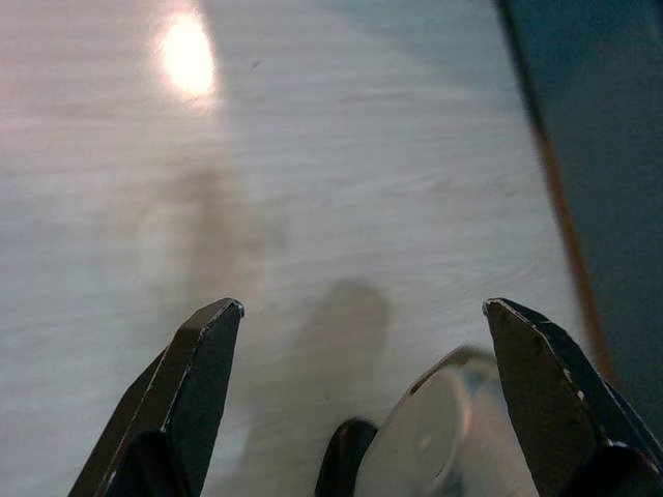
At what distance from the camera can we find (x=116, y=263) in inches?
19.31

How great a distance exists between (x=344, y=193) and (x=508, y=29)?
19.99 inches

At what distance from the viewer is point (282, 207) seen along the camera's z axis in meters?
0.546

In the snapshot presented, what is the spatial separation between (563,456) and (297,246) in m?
0.470

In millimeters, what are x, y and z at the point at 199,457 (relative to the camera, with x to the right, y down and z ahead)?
(-25, 39, 78)

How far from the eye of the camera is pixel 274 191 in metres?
0.551

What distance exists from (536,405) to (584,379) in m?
0.013

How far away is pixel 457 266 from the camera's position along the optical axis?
0.579 metres

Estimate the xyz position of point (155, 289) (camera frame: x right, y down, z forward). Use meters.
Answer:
(-0.207, 0.050, 0.490)

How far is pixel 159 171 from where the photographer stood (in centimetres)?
53.2

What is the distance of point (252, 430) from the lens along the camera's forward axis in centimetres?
46.5

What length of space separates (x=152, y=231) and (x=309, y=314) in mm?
214

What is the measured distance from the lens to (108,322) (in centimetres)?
46.8

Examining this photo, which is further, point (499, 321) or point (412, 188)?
point (412, 188)

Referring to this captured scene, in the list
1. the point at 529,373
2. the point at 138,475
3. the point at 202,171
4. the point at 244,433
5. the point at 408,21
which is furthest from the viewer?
the point at 408,21

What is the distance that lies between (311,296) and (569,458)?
453 mm

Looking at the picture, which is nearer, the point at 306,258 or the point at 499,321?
the point at 499,321

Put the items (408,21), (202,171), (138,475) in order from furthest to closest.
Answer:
(408,21), (202,171), (138,475)

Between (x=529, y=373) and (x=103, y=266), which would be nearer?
(x=529, y=373)

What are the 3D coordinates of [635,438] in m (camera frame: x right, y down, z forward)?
(0.046, 0.029, 0.064)

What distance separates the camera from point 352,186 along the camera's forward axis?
58.0 cm

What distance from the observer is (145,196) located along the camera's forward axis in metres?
0.520
